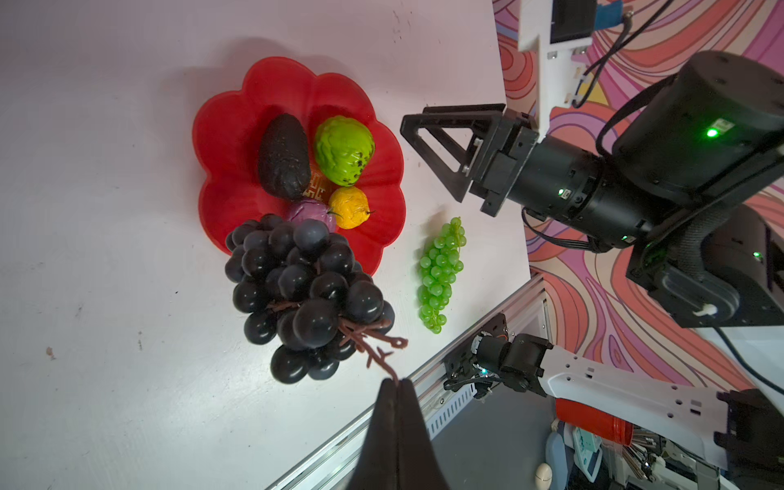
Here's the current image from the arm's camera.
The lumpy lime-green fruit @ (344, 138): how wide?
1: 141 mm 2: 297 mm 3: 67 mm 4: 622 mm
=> 3
